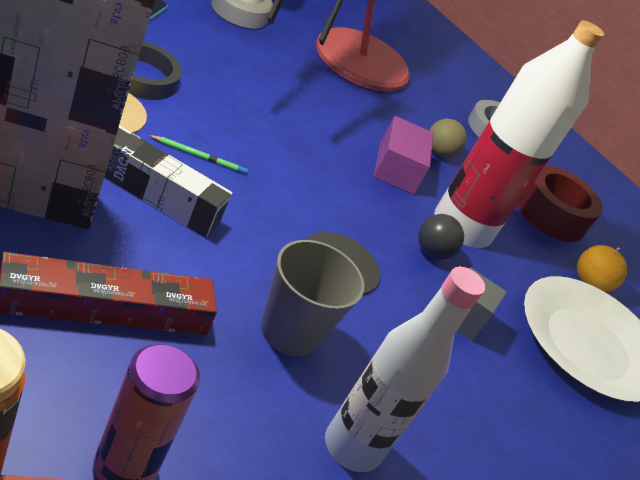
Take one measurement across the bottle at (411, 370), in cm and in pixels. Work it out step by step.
Real span ≈ 5.9 cm
Opposite edges: (378, 349), (436, 387)
Span in pixels = √((436 − 378)² + (387 − 349)²) = 69 px
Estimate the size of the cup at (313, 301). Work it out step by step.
Real span ≈ 11.5 cm
Opposite edges: (299, 355), (328, 245)
Span in pixels = √((328 − 299)² + (355 − 245)²) = 114 px
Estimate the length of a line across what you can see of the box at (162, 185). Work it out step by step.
Real span ≈ 5.8 cm
Opposite edges: (151, 205), (177, 160)
Span in pixels = √((177 − 151)² + (205 − 160)²) = 52 px
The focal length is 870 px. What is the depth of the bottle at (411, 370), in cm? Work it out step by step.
Distance = focal length × real span ÷ span in pixels = 870 × 5.9 ÷ 69 = 74.4 cm
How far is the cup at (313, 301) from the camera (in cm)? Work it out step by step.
Distance = focal length × real span ÷ span in pixels = 870 × 11.5 ÷ 114 = 87.8 cm
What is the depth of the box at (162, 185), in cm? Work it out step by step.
Distance = focal length × real span ÷ span in pixels = 870 × 5.8 ÷ 52 = 97.0 cm
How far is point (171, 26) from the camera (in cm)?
126.2
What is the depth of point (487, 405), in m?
0.936
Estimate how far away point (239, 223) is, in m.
1.000
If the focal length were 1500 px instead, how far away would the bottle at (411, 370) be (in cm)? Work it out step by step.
Distance = focal length × real span ÷ span in pixels = 1500 × 5.9 ÷ 69 = 128.3 cm
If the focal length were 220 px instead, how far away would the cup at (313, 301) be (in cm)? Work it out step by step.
Distance = focal length × real span ÷ span in pixels = 220 × 11.5 ÷ 114 = 22.2 cm
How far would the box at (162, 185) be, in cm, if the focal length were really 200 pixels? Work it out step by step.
Distance = focal length × real span ÷ span in pixels = 200 × 5.8 ÷ 52 = 22.3 cm
